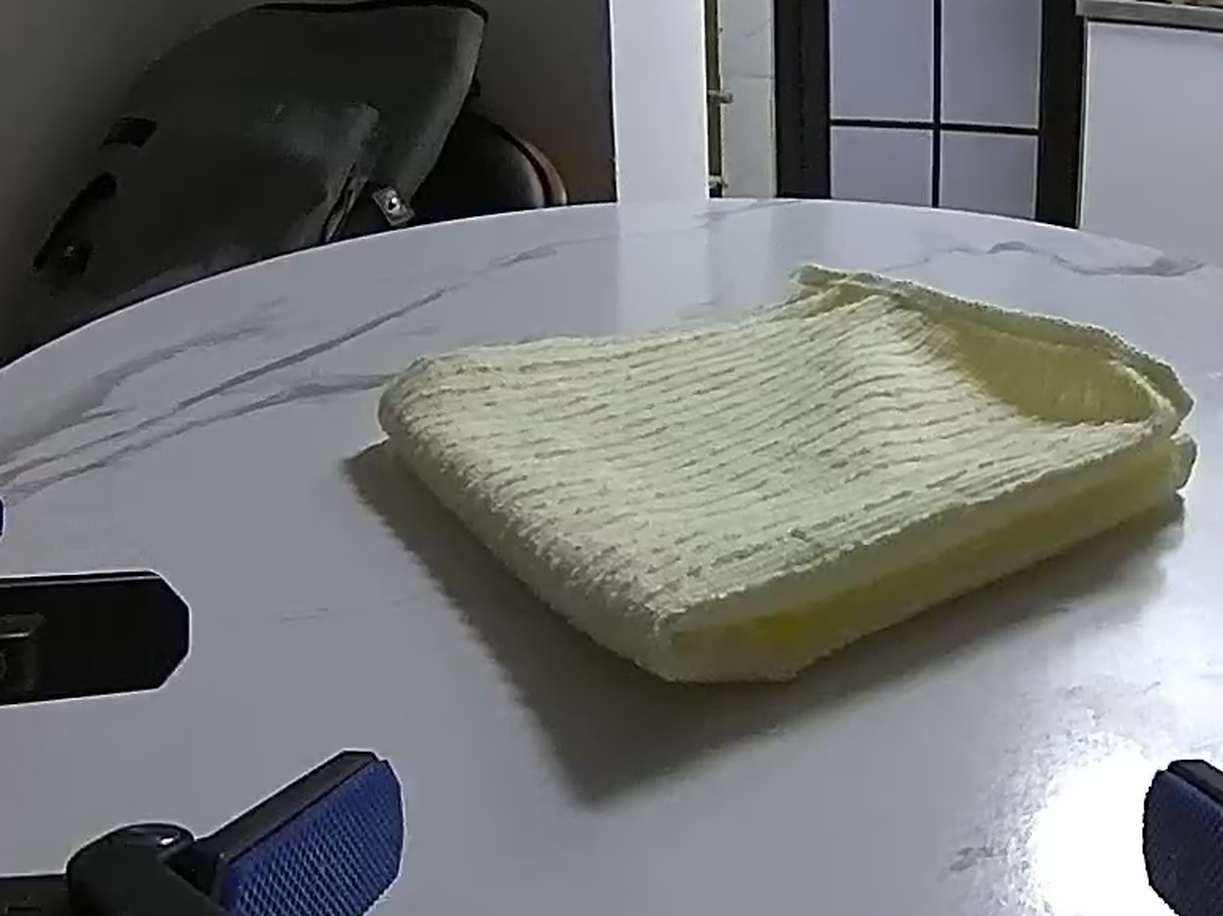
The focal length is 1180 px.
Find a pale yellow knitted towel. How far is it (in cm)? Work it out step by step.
Pixel: (702, 485)
Opposite edges: (487, 546), (1179, 381)
Size in the image = sqrt((1179 - 487)^2 + (546 - 381)^2) = 711 px
Real size ≈ 17.3 cm
Distance = focal length * real size / size in the image = 1180 * 17.3 / 711 = 28.7 cm
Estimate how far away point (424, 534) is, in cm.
28.1
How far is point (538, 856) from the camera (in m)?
0.180
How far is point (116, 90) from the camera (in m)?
0.957
